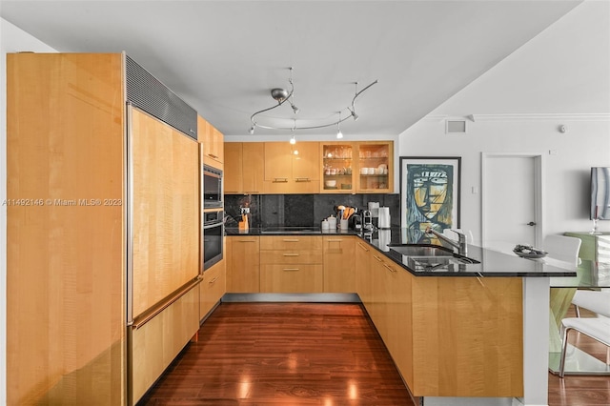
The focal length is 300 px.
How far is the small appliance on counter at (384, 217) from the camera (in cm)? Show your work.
Opposite edges: (384, 206), (384, 229)
True size ~ 30.0 cm
Size in the image = 229 - 206 = 23 px
Depth = focal length * true size / size in the image = 300 * 30.0 / 23 = 391.3 cm
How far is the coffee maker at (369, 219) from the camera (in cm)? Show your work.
Opposite edges: (367, 209), (369, 231)
True size ~ 28.9 cm
Size in the image = sqrt((369 - 367)**2 + (231 - 209)**2) = 22 px
Depth = focal length * true size / size in the image = 300 * 28.9 / 22 = 394.1 cm
